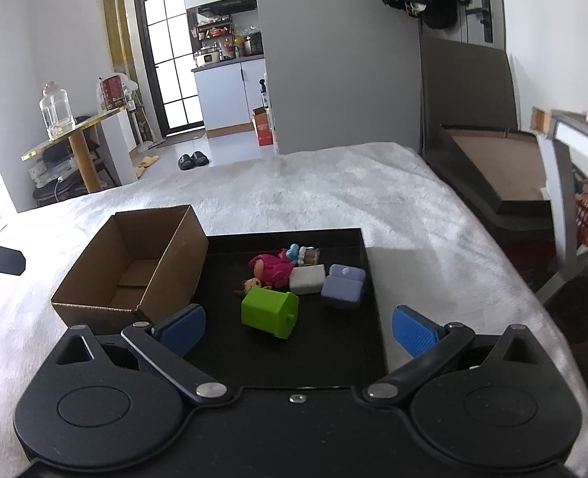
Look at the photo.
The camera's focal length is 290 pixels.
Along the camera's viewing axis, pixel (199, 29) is 246 cm out.
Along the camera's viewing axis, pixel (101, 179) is 160 cm out.
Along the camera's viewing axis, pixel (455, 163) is 63 cm out.
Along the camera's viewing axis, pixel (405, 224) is 47 cm out.
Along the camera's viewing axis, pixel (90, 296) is 34 cm out.
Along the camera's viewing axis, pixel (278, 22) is 129 cm out.
